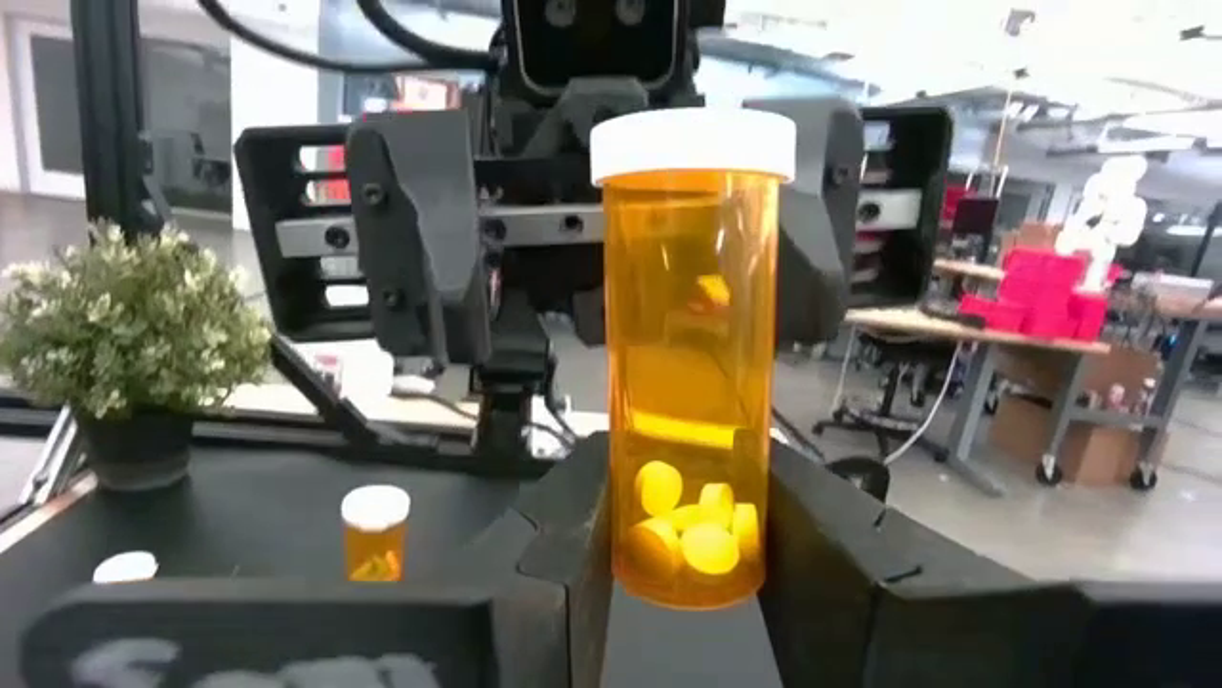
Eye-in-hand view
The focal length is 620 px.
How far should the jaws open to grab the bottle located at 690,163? approximately 0.022 m
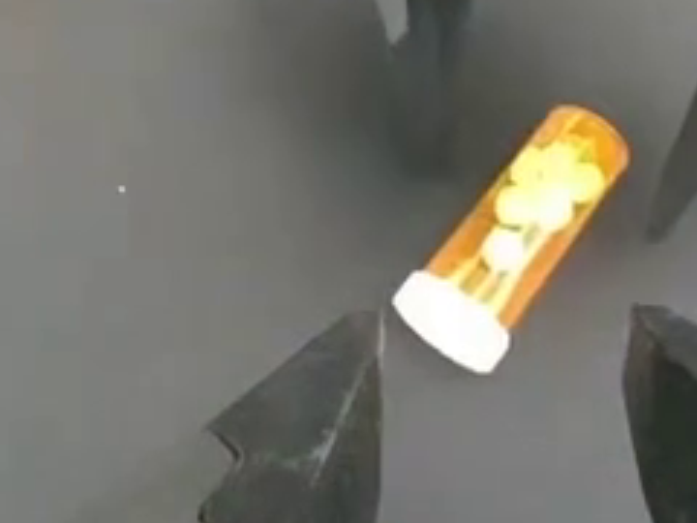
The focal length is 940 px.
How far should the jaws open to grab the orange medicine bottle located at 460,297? approximately 0.023 m
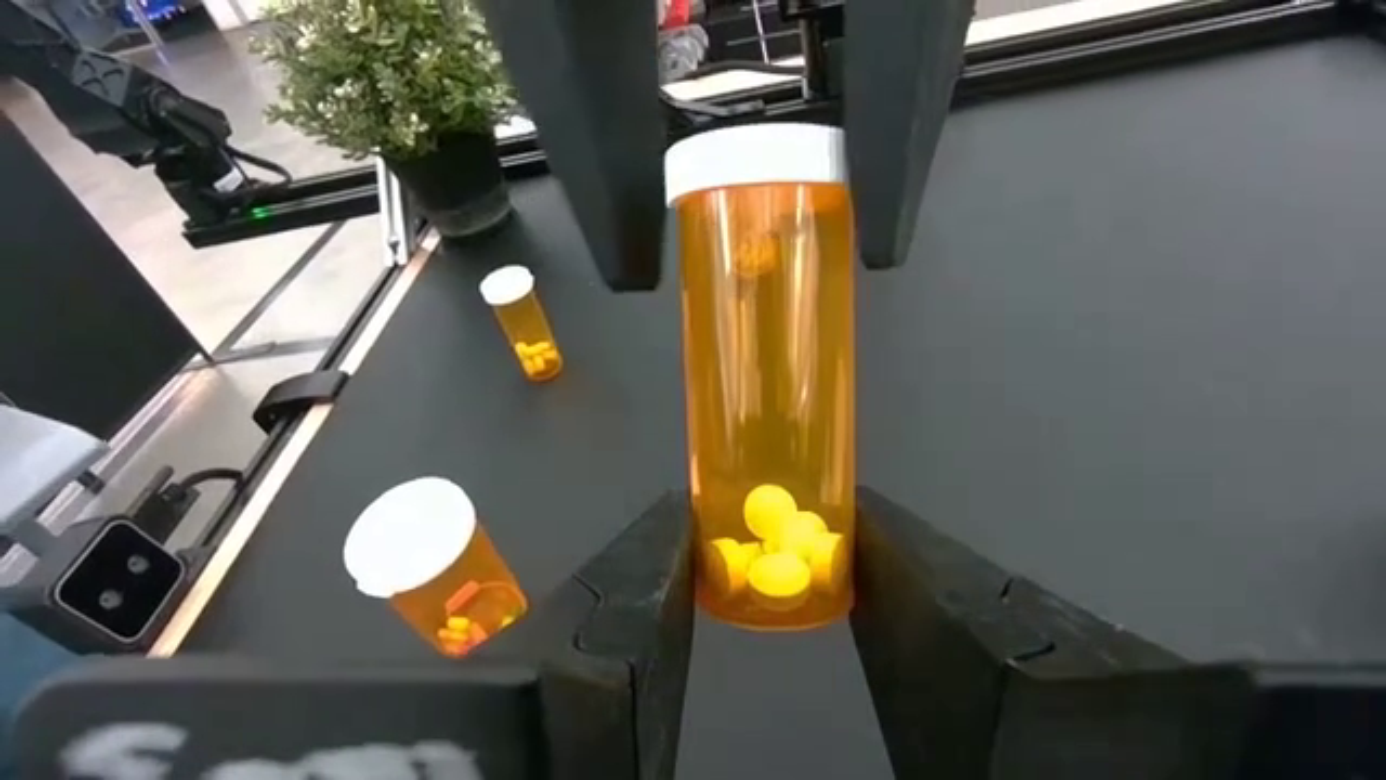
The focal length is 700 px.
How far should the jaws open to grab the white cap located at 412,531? approximately 0.046 m
